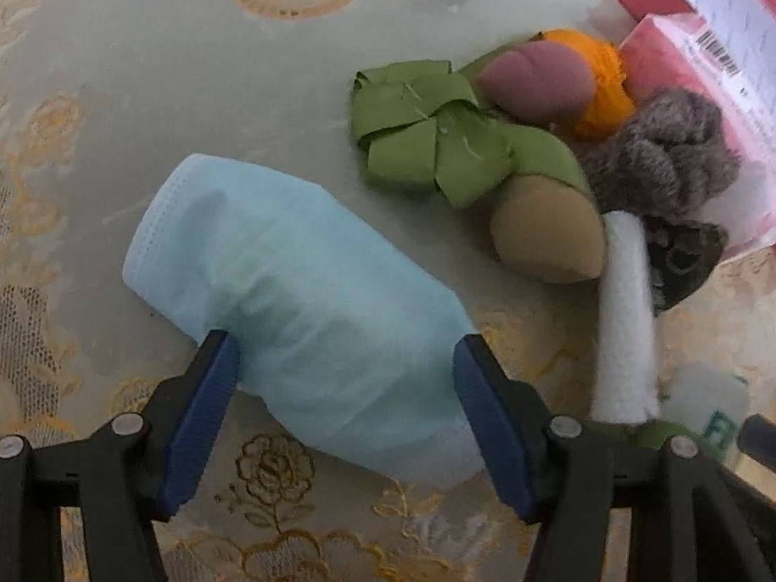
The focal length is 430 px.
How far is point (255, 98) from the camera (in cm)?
16.5
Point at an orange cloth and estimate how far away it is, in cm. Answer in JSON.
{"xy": [611, 106], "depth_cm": 16.8}
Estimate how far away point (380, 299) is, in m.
0.119
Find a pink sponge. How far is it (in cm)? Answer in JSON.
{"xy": [541, 80], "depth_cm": 15.7}
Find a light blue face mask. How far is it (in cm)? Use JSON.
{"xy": [347, 337], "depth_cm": 11.3}
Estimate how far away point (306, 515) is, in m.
0.116
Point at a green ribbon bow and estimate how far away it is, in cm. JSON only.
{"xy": [424, 131], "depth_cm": 14.6}
